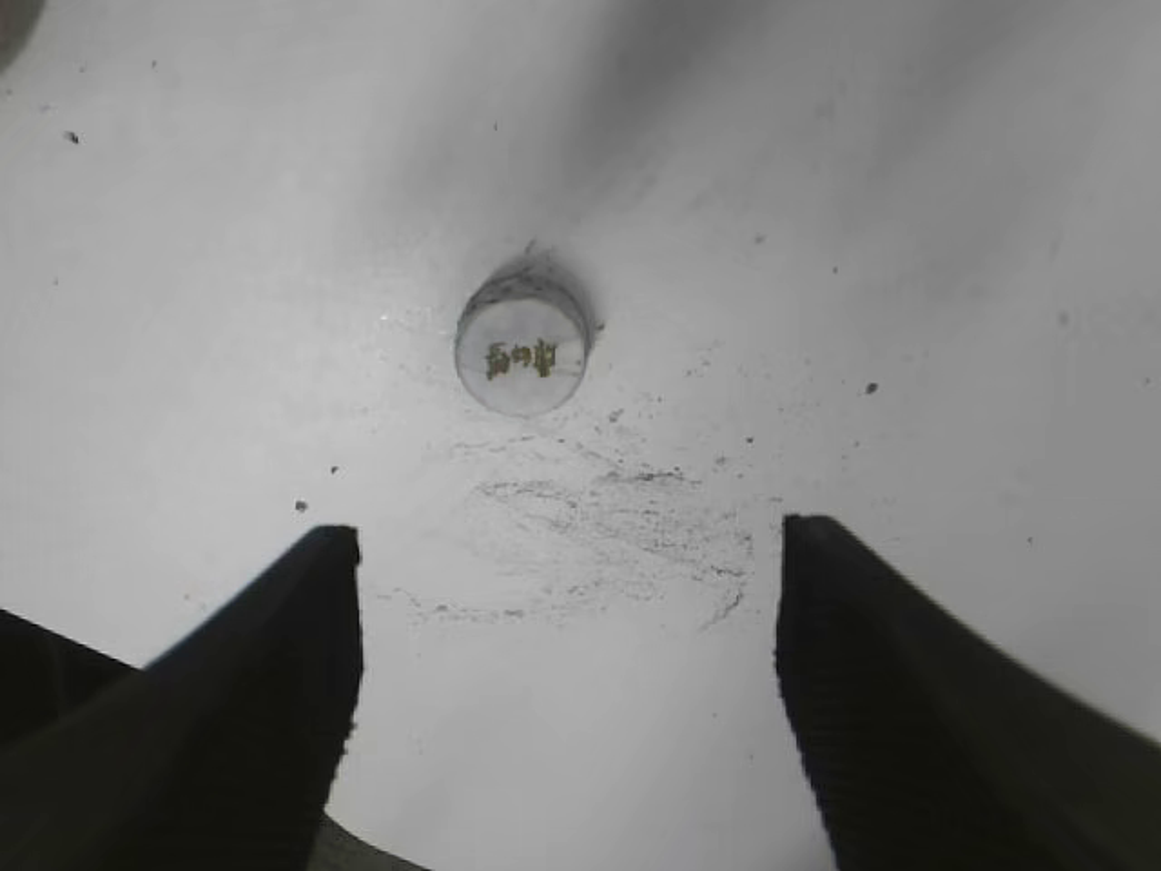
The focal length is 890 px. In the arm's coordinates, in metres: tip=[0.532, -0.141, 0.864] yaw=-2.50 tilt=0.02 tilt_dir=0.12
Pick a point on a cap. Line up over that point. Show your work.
Cap: at (523, 354)
Going straight down, the gripper lands at: (576, 372)
Offset right in the image: about -0.011 m
Offset up in the image: about 0.003 m
Image right, in the arm's axes = (cos(yaw), sin(yaw)) = (cos(-2.50), sin(-2.50)) = (-0.801, -0.598)
Image up, in the arm's axes = (-sin(yaw), cos(yaw)) = (0.598, -0.801)
Move = offset right * image right + offset up * image up = -0.011 * (-0.801, -0.598) + 0.003 * (0.598, -0.801) = (0.011, 0.004) m
Goal = tip + move = (0.532, -0.141) + (0.011, 0.004) = (0.543, -0.137) m
Distance to move = sqrt(0.011^2 + 0.004^2) = 0.012 m
Already lined up (within 0.02 m)? 0.012 < 0.02, so yes
